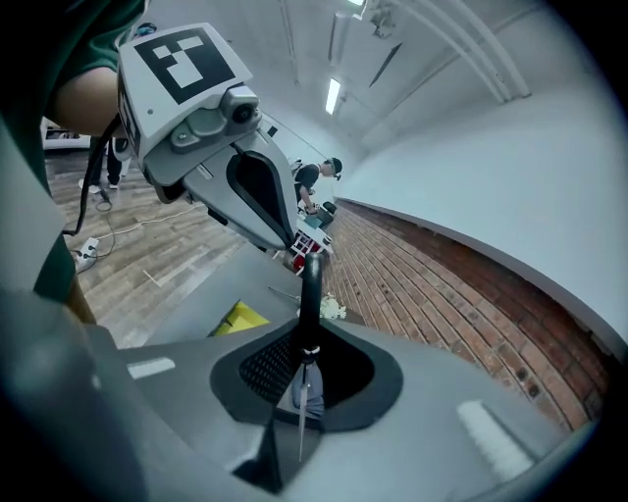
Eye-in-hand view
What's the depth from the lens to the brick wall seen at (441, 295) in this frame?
Around 553 millimeters.
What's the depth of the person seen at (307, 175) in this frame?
Around 1459 millimeters.
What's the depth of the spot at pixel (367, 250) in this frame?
Around 1341 millimeters.
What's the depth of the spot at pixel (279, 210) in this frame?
Around 136 millimeters.
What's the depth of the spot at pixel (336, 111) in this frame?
Around 2957 millimeters.
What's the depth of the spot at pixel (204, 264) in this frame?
Around 1274 millimeters.
